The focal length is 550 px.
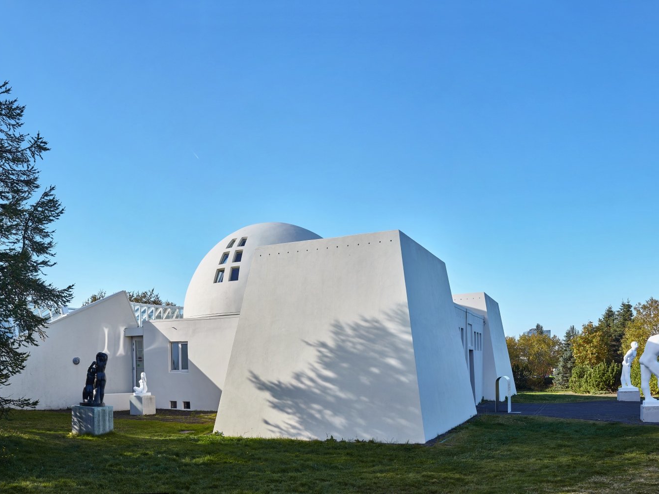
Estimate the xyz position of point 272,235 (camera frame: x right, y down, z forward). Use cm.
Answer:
(-223, -43, 2124)

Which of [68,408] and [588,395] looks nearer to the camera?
[68,408]

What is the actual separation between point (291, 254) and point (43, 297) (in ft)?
20.2

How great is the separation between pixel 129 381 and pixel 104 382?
1033 centimetres

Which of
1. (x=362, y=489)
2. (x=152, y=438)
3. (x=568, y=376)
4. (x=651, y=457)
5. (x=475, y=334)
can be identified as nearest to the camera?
(x=362, y=489)

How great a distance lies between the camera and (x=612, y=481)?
8.42 metres

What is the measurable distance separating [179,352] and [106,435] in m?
8.38

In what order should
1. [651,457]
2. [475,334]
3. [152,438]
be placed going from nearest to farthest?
[651,457]
[152,438]
[475,334]

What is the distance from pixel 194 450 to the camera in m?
11.3

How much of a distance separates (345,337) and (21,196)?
800 centimetres

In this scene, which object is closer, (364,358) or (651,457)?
(651,457)

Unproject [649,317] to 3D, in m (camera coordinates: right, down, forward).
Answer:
(20.97, 4.63, 36.40)

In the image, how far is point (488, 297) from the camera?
28.6 meters

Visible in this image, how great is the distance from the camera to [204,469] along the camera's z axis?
9.72 meters

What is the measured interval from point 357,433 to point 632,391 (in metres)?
14.8

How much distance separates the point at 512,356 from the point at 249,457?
37.7 meters

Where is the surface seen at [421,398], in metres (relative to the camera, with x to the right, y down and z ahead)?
(2.09, 3.45, 12.47)

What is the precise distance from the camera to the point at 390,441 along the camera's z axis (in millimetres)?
12305

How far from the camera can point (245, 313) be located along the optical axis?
1492 centimetres

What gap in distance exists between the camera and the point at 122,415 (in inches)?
751

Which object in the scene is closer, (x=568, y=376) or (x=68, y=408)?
(x=68, y=408)

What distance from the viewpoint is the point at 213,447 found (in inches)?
464

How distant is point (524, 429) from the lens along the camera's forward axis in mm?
14377
